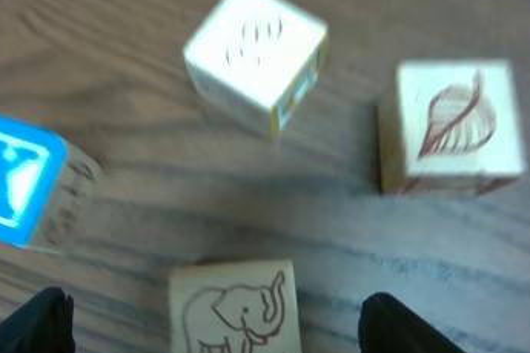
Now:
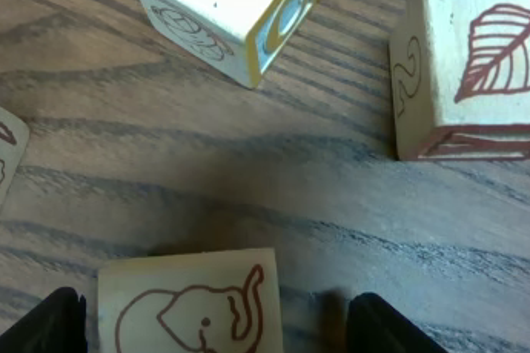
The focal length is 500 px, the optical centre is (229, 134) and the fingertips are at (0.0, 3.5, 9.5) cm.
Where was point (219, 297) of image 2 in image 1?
[255, 293]
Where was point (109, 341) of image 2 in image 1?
[178, 323]
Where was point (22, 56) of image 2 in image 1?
[94, 112]
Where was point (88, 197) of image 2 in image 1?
[147, 221]
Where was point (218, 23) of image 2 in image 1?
[251, 97]
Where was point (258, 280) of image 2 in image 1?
[281, 281]
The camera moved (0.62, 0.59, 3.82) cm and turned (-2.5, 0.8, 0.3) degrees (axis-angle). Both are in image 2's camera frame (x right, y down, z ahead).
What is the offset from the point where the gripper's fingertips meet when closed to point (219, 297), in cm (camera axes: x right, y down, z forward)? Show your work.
Same point in image 1: (255, 293)
Lens distortion: small
With the camera's turn undone = (255, 293) rotated by (2.5, -0.8, -0.3) degrees = (248, 269)
Parallax in x = 248 − 219 = 29 px
Pixels from centre = 248 − 229 = 19 px
Depth = (focal length × move right − pixels from centre × move ahead) / parallax = (500 × 0.62 − 19 × 3.82) / 29 = (310 − 72.58) / 29 = 237.42 / 29 = 8.2 cm
Right of the camera = (x − centre x) × depth / focal length = (219 − 229) × 8.2 / 500 = -0.2 cm
Down from the camera = (y − centre y) × depth / focal length = (297 − 134) × 8.2 / 500 = 2.7 cm
Offset = (right, down, depth) − fingertips = (-0.2, 2.7, 8.2) − (0.0, 3.5, 9.5) = (-0.2, -0.8, -1.3) cm
Is that point where the fingertips would close? maybe
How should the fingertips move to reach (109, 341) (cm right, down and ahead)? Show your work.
Same point in image 1: (178, 323)
Lens distortion: small
With the camera's turn undone = (178, 323) rotated by (2.5, -0.8, -0.3) degrees = (173, 299)
Parallax in x = 173 − 109 = 64 px
Pixels from centre = 173 − 229 = -56 px
Depth = (focal length × move right − pixels from centre × move ahead) / parallax = (500 × 0.62 − (-56) × 3.82) / 64 = (310 − (-213.92)) / 64 = 523.92 / 64 = 8.2 cm
Right of the camera = (x − centre x) × depth / focal length = (109 − 229) × 8.2 / 500 = -2.0 cm
Down from the camera = (y − centre y) × depth / focal length = (341 − 134) × 8.2 / 500 = 3.4 cm
Offset = (right, down, depth) − fingertips = (-2.0, 3.4, 8.2) − (0.0, 3.5, 9.5) = (-2.0, -0.1, -1.3) cm
Is that point where the fingertips would close? yes
